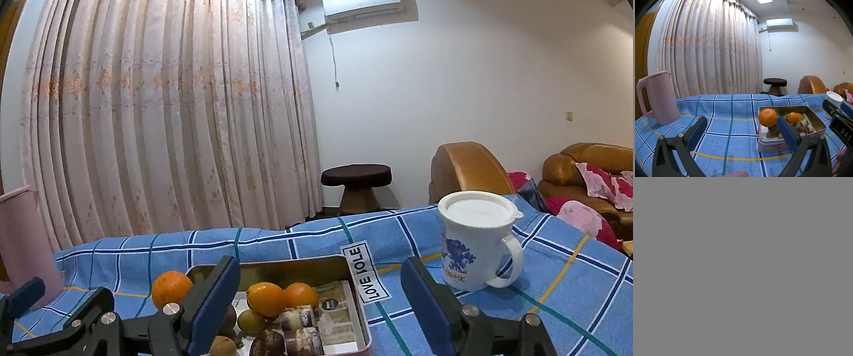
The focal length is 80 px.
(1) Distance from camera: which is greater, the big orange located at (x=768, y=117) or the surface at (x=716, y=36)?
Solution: The surface at (x=716, y=36).
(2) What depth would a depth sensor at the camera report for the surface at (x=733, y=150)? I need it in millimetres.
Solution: About 166 millimeters.
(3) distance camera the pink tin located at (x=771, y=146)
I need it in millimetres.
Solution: About 140 millimeters.
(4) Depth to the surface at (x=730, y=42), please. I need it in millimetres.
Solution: About 1266 millimeters.
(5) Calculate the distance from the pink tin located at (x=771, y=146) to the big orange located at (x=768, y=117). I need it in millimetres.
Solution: About 66 millimeters.
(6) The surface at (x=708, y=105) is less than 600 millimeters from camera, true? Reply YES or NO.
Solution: YES.
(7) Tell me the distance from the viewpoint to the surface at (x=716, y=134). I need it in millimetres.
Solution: About 215 millimeters.
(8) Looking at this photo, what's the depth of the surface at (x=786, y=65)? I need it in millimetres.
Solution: About 2030 millimeters.
